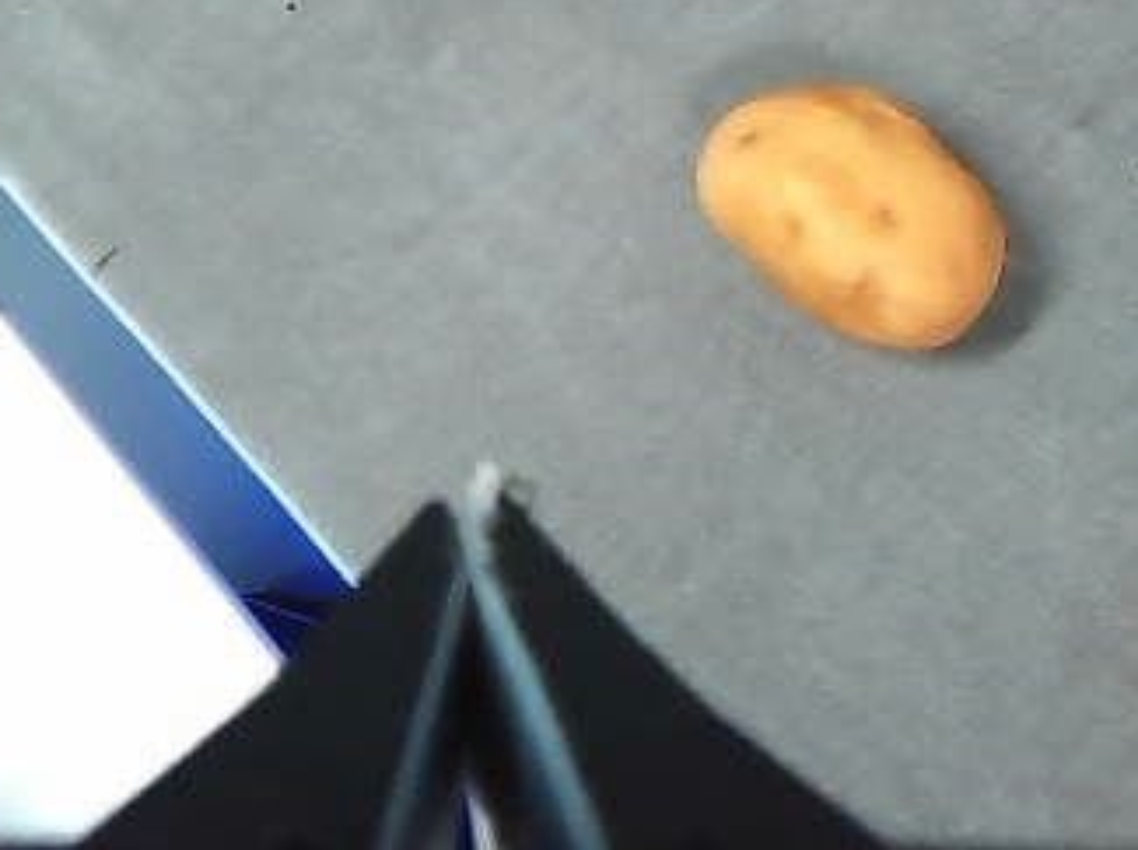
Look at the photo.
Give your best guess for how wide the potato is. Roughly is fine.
~60 millimeters
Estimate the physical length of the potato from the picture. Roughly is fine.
~88 millimeters
